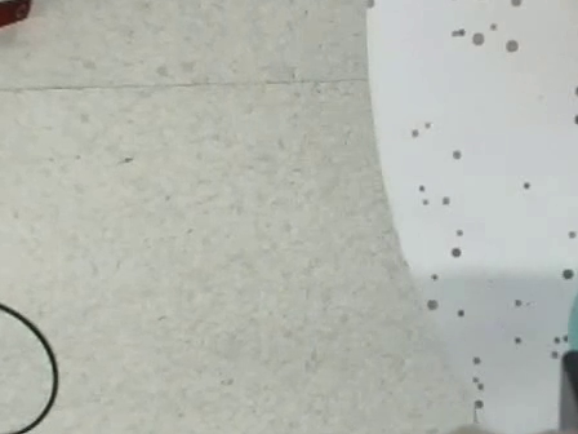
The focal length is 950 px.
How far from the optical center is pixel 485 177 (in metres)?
0.267

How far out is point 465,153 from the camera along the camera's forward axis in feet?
0.877

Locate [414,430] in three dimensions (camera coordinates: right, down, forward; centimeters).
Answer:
(11.7, 20.1, 87.6)

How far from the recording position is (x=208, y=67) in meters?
0.867

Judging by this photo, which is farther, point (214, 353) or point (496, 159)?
point (214, 353)

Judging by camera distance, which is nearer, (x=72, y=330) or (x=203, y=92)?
(x=203, y=92)

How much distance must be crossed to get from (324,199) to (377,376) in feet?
0.564

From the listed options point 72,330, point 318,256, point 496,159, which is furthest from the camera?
point 72,330

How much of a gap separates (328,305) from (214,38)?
253 mm

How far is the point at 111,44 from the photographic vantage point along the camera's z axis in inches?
34.94

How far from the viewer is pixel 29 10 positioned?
2.944 feet

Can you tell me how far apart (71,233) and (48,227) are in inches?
0.90

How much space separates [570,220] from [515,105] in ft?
0.118

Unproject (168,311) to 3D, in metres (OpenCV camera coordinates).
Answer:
(-0.111, 0.091, 0.924)

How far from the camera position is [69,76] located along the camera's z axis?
0.905 m

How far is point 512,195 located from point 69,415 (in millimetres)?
792

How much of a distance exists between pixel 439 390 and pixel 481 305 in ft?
1.991

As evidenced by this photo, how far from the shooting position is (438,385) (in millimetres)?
860

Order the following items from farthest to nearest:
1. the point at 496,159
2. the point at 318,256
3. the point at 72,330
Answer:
the point at 72,330 > the point at 318,256 > the point at 496,159

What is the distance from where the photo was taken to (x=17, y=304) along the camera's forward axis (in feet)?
3.173

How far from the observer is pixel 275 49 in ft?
2.776

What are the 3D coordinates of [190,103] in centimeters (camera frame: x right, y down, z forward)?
(-8.3, -9.8, 87.8)
